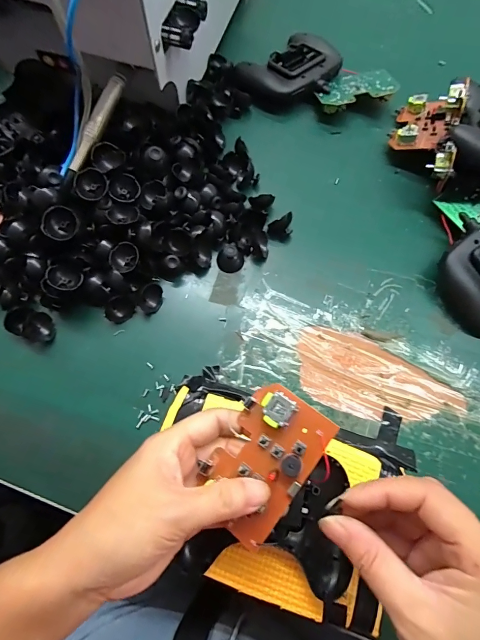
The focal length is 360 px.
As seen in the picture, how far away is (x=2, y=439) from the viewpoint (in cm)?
31.7

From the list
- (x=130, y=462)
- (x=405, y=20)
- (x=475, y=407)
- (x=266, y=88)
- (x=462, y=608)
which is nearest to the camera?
(x=462, y=608)

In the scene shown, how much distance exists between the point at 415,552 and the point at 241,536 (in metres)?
0.10

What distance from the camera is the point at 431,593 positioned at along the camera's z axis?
169mm

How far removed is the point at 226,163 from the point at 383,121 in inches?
7.85

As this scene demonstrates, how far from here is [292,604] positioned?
24.8 cm

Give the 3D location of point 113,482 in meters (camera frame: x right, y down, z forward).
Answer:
(-0.071, 0.091, 0.200)

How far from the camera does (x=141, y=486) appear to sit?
0.19 meters

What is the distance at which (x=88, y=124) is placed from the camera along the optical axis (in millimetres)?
318

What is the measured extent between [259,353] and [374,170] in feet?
0.80

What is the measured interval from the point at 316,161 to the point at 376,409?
0.27 metres

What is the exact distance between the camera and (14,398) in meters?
0.32

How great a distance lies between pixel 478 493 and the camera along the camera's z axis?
0.953 ft

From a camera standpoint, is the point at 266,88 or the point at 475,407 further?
the point at 266,88

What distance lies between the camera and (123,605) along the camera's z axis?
38.9 cm

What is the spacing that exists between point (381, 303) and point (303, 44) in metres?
0.33

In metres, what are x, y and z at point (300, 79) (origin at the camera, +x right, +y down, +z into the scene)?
(0.069, -0.274, 0.407)

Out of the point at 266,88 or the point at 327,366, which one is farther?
the point at 266,88

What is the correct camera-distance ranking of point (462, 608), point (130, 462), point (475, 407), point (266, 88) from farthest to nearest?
1. point (266, 88)
2. point (475, 407)
3. point (130, 462)
4. point (462, 608)

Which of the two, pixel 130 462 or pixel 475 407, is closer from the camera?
pixel 130 462

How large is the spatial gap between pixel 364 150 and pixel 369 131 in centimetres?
2.9

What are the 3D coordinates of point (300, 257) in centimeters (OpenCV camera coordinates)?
(6.2, -6.3, 36.2)

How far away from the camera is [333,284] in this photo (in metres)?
0.35
